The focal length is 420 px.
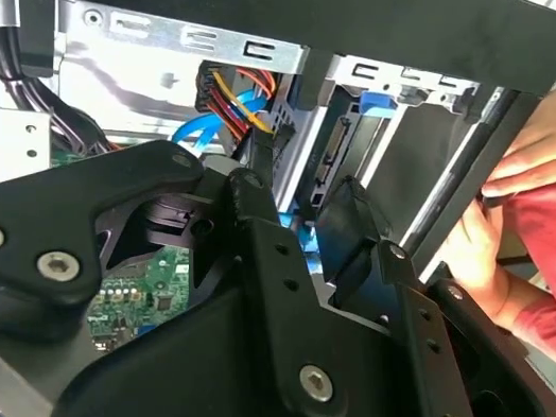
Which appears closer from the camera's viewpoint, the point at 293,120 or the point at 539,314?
the point at 293,120

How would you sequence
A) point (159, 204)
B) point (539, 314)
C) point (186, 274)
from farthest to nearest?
point (539, 314) → point (186, 274) → point (159, 204)

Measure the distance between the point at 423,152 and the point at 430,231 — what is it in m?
0.050

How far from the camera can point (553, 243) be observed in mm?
680

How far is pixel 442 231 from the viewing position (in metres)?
0.255

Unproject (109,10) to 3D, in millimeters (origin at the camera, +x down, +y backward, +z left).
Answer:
(-60, -125, 51)

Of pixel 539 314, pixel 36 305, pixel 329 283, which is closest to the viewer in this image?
pixel 36 305

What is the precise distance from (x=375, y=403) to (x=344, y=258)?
0.058 m

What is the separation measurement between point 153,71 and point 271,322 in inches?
11.17

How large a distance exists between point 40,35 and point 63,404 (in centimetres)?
11.4

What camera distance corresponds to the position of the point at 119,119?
324 mm

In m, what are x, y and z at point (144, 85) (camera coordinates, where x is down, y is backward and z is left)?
(-0.093, -0.315, 0.101)

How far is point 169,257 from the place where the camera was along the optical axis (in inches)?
16.35

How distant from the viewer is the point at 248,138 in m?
0.151

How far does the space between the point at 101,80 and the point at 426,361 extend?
298 millimetres

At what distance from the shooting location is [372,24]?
6.03 inches

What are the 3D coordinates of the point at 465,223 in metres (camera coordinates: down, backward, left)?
(0.018, -0.505, -0.223)

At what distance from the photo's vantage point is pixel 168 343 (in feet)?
0.219

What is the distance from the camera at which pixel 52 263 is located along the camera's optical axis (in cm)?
6.5

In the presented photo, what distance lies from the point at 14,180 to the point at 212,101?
117 millimetres

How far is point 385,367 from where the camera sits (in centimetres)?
8.1

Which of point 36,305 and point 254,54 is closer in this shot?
point 36,305
